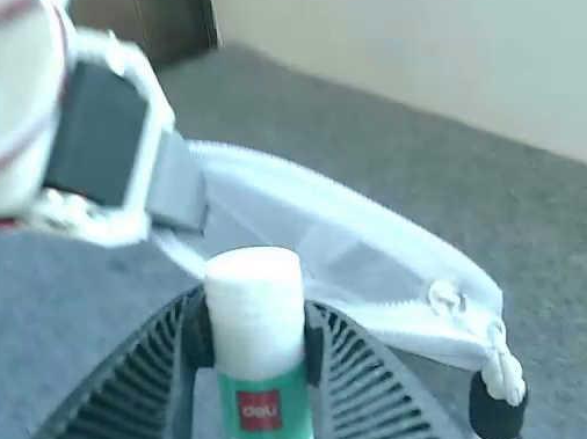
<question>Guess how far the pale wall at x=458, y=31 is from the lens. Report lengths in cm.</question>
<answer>approximately 47.9 centimeters</answer>
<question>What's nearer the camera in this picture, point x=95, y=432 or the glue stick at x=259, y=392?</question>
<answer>point x=95, y=432</answer>
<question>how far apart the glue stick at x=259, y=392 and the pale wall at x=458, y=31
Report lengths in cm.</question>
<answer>approximately 44.8 centimeters</answer>
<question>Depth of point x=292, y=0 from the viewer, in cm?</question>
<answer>approximately 60.7 centimeters</answer>
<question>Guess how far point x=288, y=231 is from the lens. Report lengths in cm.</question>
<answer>approximately 17.6 centimeters</answer>
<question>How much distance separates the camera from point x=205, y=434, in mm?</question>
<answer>approximately 307 millimeters</answer>
